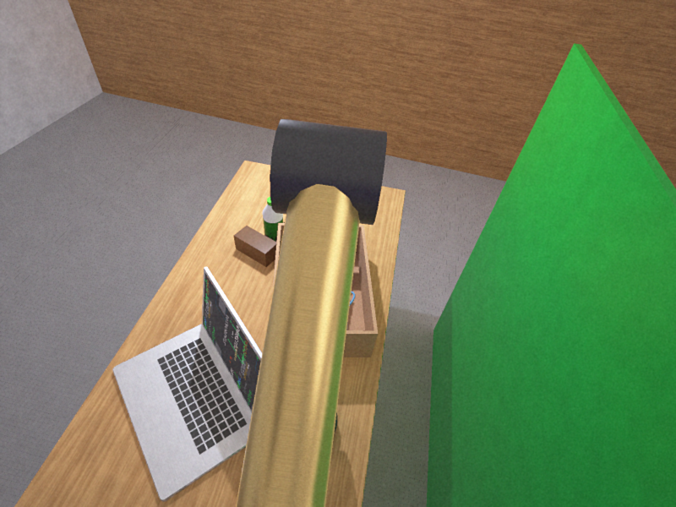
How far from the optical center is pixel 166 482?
780 millimetres

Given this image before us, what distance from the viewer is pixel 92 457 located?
2.656 feet

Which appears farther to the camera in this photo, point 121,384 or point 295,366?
point 121,384

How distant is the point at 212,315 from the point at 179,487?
36.0cm

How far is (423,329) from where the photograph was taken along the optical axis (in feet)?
7.10

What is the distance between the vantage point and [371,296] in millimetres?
1001

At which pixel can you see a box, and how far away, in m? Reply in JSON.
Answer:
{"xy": [255, 245], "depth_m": 1.168}

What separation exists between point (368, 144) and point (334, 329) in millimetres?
159

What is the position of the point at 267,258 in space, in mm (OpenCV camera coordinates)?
(-216, 17, 1174)

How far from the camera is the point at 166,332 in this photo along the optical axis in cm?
101.8

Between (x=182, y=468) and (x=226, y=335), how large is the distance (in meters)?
0.28

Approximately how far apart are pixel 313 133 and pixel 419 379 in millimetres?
1847

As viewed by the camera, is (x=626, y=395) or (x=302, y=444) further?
(x=626, y=395)

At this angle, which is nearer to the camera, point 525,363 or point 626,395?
point 626,395

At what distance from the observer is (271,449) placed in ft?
0.91

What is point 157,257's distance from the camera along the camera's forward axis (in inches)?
93.49

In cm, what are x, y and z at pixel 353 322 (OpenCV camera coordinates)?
(4.4, 19.4, 108.0)

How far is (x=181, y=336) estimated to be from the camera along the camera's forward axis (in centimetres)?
100.0

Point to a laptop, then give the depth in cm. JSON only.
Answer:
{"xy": [193, 395], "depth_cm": 90.1}
